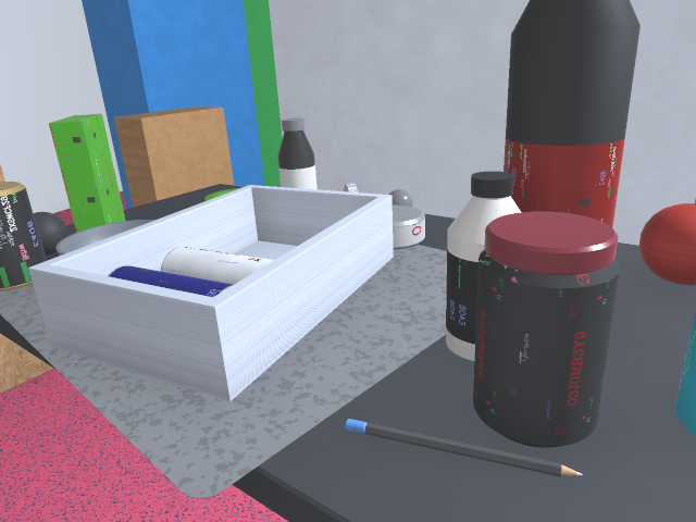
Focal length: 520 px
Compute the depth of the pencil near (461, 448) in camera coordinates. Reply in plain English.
Somewhere near 30.6 centimeters.
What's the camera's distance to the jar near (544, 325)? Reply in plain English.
I'd say 27.6 centimeters.
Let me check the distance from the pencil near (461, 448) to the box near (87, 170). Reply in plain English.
Estimated: 53.2 centimeters.
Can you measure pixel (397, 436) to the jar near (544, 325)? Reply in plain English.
Roughly 11.3 centimeters in a straight line.
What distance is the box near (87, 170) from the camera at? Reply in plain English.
That's 61.5 centimeters.
